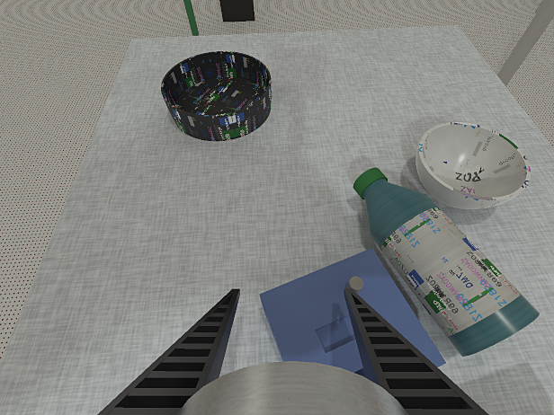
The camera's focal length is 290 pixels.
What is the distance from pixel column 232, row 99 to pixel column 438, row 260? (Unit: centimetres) 32.0 cm
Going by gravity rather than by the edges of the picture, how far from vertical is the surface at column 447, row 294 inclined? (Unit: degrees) 39°
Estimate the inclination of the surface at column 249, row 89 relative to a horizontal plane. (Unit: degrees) 0°
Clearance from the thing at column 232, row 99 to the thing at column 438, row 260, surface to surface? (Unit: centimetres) 15.0 cm
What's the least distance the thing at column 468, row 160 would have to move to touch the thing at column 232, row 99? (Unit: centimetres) 18.0 cm
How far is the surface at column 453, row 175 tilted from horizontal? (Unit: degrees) 1°
